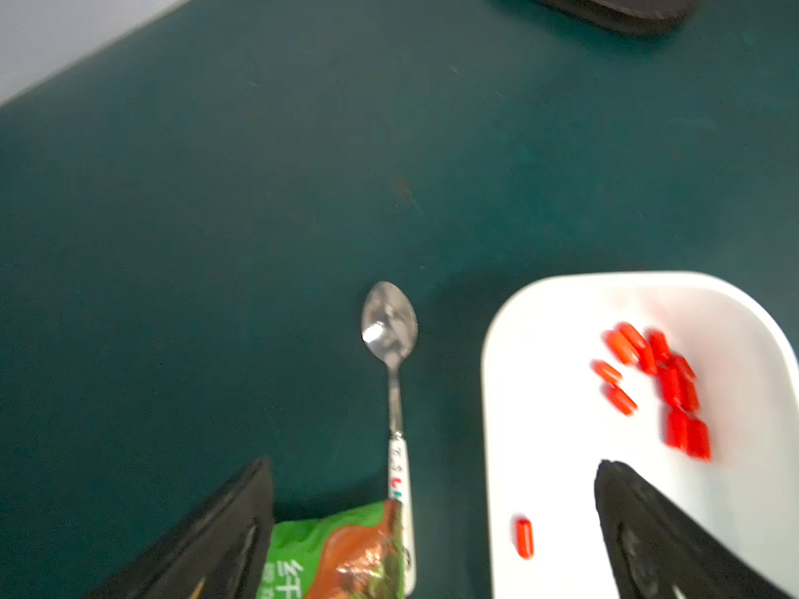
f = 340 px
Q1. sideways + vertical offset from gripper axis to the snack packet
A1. Aligning the claw with the snack packet in the gripper frame takes 58 mm left and 111 mm down.

